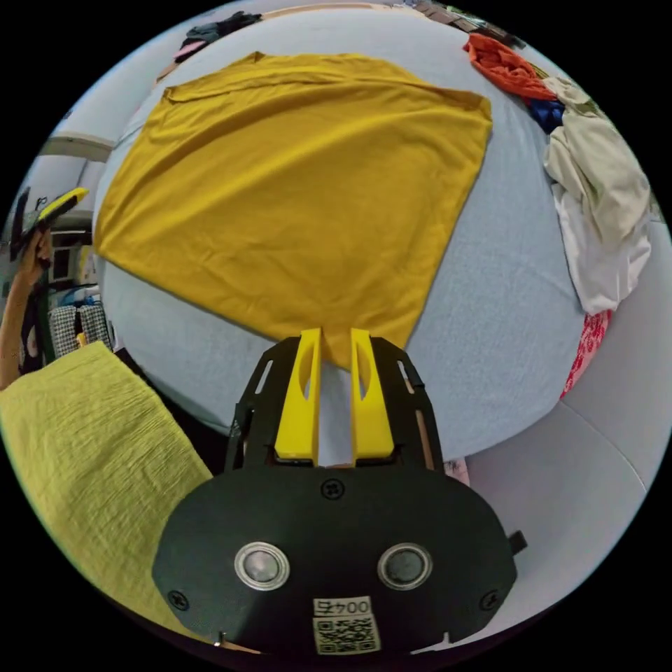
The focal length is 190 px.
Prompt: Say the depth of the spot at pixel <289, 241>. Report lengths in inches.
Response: 8.1 in

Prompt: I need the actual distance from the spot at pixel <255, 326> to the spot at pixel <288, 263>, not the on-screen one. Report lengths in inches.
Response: 3.5 in

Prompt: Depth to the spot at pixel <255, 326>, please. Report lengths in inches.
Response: 9.3 in

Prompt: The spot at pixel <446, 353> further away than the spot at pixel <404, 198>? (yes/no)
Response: Yes

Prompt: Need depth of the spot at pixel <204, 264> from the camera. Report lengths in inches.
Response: 8.5 in

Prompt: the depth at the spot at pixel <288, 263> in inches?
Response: 8.3 in

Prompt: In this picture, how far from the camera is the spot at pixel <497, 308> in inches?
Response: 8.6 in

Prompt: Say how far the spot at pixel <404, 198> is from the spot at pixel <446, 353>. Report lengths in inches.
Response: 8.0 in

